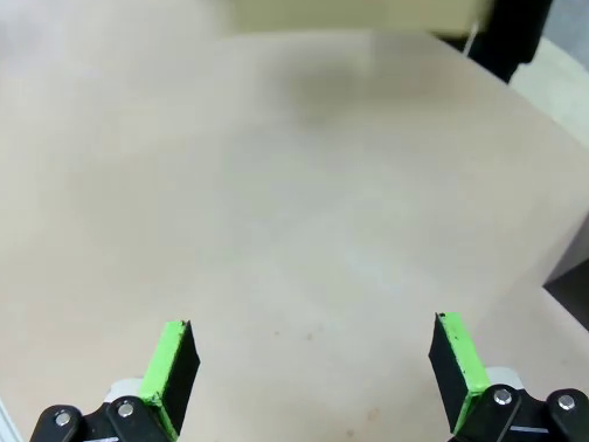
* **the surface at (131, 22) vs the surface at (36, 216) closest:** The surface at (36, 216)
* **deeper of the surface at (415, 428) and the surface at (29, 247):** The surface at (29, 247)
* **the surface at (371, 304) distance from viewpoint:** 13 in
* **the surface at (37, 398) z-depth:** 13 in
